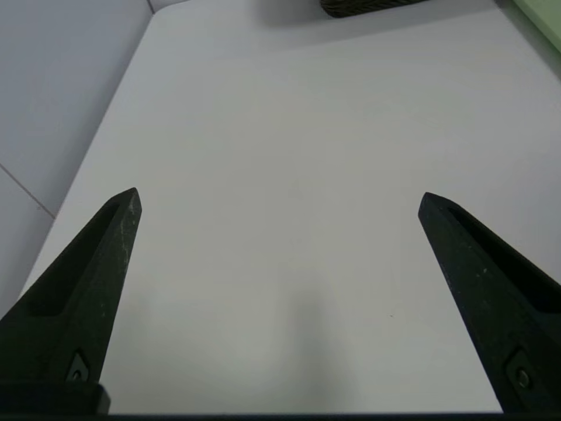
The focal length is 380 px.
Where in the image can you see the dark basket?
(367,6)

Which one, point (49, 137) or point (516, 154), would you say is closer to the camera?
point (516, 154)

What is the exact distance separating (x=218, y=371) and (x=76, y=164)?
27.3 centimetres

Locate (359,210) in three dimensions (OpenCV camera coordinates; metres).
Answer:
(0.053, 0.000, 0.261)

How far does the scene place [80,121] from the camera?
1.263 ft

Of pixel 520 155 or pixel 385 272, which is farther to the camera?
pixel 520 155

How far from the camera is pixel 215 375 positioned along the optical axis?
0.207 m

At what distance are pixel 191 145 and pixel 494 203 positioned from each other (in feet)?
0.795

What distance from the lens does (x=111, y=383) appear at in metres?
0.213

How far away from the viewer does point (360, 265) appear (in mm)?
235

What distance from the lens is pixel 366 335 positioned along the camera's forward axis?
0.208m

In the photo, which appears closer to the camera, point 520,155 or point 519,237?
point 519,237

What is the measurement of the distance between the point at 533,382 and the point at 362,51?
364 millimetres

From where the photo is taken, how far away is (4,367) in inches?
2.32

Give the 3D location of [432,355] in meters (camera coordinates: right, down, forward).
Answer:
(0.077, 0.074, 0.196)

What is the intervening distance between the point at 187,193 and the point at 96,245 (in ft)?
0.709

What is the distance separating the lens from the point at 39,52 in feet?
1.091

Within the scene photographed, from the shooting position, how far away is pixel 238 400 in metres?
0.197
